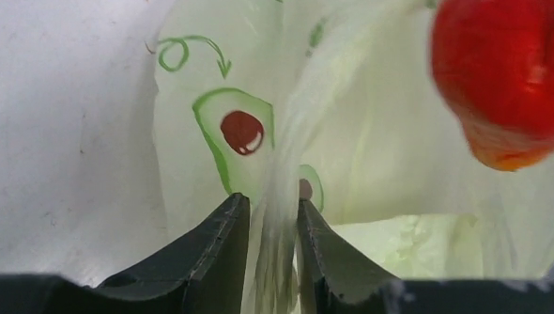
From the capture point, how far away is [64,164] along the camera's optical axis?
19.8 cm

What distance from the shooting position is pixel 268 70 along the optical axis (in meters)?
0.238

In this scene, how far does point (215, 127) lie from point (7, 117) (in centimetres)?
9.7

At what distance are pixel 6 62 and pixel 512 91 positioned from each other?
0.201 metres

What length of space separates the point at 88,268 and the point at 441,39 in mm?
191

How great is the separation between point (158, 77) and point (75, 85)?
0.041 meters

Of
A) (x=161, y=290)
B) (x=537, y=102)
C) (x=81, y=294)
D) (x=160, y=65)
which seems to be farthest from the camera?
(x=160, y=65)

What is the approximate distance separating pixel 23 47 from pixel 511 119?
20.0 cm

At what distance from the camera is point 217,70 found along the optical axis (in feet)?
0.751

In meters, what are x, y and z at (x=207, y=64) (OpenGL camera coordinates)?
(-0.039, 0.052, -0.228)

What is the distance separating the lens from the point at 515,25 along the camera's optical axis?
9.4 cm

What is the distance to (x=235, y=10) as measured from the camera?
23.8cm

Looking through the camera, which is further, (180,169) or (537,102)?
(180,169)

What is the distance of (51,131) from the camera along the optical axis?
0.639ft

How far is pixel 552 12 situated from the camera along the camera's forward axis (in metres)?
0.090

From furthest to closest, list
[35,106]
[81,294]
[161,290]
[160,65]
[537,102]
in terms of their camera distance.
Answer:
[160,65] → [35,106] → [537,102] → [161,290] → [81,294]

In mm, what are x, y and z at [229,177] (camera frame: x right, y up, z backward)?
(-26, -11, -224)

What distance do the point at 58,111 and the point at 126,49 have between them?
46 millimetres

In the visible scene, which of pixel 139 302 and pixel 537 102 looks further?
pixel 537 102

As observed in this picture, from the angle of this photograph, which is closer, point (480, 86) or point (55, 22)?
point (480, 86)

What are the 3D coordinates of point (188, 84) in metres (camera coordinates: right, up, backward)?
(-0.049, 0.040, -0.225)

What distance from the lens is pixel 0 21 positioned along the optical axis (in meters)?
0.182

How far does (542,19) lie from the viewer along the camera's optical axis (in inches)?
3.58
